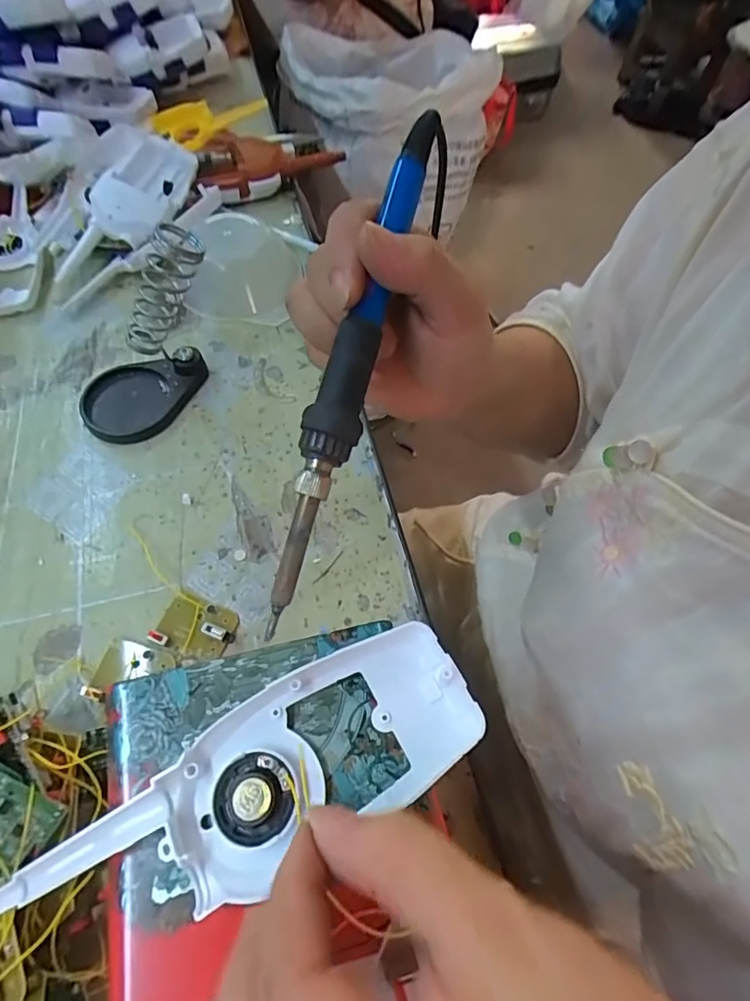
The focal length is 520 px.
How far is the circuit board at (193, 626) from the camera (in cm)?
30.5
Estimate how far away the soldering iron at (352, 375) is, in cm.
19.4
